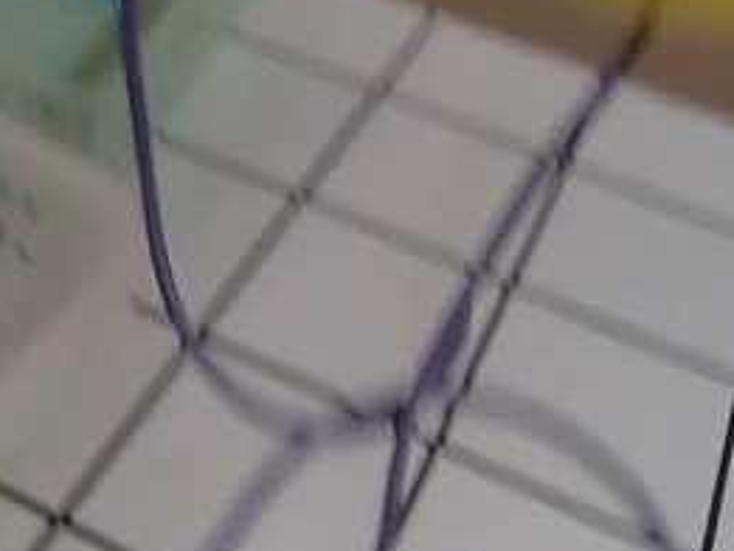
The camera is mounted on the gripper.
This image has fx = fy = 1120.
Give me the depth of the surface at [516, 18]. [inches]

27.2

Let me know the depth of the surface at [448, 510]. [inches]

15.7

Is the surface at [254, 209] in excess of 12 inches from the lens?

Yes

Estimate the depth separation of the surface at [364, 122] relative to the surface at [501, 468]. [inches]

5.4

Depth check: which is nearer the camera, the surface at [111, 288] or the surface at [378, 484]?

surface at [111, 288]

How much is the distance from the surface at [448, 510] to the surface at [111, 288] in inches?

6.3

distance from the surface at [516, 18] to the surface at [378, 484] in inches?

15.0

